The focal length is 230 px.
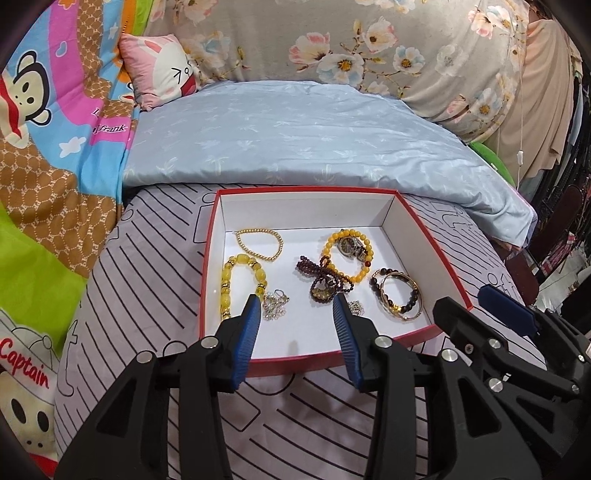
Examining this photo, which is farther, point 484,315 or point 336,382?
point 484,315

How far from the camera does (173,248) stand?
0.824 ft

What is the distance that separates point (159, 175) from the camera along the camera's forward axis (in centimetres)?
31.6

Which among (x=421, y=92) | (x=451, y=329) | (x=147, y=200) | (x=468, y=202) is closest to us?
(x=451, y=329)

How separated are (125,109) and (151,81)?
246 mm

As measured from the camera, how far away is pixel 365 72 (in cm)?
83.7

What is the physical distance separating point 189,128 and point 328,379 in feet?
1.768

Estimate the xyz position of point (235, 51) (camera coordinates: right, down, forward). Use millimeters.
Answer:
(-268, -830, 721)

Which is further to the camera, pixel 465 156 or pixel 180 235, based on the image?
pixel 465 156

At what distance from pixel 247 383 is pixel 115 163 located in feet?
1.357

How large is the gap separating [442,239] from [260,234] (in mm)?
286

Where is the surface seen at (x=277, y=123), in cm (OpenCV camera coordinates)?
(-4.4, -27.8, 49.2)

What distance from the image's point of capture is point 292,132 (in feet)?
1.505

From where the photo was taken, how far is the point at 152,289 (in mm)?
209

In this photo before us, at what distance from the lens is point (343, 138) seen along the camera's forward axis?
469 millimetres

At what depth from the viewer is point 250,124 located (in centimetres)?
47.0

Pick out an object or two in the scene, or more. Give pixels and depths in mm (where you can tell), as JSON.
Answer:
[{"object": "watch", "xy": [347, 254], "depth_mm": 270}, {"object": "pink bunny cushion", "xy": [159, 70], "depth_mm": 524}, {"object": "yellow chunky bracelet", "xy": [236, 281]}, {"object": "floral pillow", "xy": [370, 44]}, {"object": "gold bead bracelet", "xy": [258, 243]}, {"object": "cartoon monkey blanket", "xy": [48, 147]}]

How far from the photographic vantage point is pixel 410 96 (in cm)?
88.4
